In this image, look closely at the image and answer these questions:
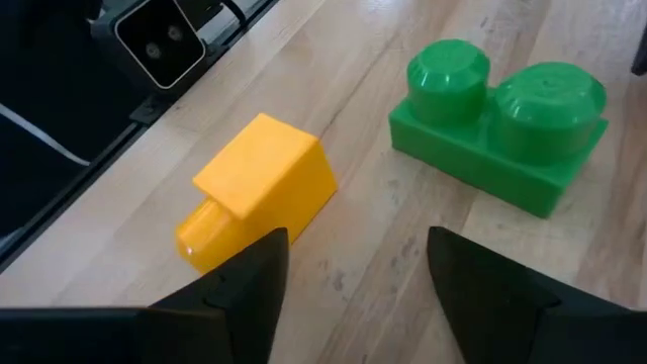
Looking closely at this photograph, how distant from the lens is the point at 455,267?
86 mm

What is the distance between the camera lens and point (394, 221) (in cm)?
12.1

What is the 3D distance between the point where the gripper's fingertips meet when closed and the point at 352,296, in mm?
19

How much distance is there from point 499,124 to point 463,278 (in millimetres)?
48

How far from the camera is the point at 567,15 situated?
16.1cm

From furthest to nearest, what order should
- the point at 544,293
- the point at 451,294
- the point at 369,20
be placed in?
the point at 369,20 → the point at 451,294 → the point at 544,293

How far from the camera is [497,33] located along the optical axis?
0.547 ft

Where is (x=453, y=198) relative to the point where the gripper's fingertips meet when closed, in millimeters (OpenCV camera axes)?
(37, -13, 11)

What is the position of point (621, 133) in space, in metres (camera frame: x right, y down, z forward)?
(0.107, -0.018, 0.118)

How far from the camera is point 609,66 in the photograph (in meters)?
0.136

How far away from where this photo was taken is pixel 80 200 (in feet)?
0.575

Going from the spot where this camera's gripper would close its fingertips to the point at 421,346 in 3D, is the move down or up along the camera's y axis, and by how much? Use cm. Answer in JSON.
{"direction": "down", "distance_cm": 2.9}

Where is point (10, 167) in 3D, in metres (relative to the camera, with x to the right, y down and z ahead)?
(-0.355, -0.018, 0.367)

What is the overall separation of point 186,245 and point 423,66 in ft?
0.318

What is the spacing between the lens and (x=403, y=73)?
168 mm

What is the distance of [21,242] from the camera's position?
0.559 feet

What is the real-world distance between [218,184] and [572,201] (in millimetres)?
119

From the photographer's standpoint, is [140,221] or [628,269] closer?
[628,269]

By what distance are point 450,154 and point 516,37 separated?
0.300 ft

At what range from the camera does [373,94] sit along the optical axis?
0.539ft

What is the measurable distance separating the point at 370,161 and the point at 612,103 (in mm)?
96

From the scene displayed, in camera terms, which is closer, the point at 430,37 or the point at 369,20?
the point at 430,37

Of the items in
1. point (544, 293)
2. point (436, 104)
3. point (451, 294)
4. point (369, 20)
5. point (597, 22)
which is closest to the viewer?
point (544, 293)

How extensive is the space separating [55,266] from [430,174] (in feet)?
0.572

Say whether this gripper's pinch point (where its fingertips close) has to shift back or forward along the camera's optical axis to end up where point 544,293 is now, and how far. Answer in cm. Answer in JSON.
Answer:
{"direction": "back", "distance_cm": 4.7}

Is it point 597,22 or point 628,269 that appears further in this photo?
point 597,22

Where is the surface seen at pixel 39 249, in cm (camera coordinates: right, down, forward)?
(-14.2, 3.3, 16.1)
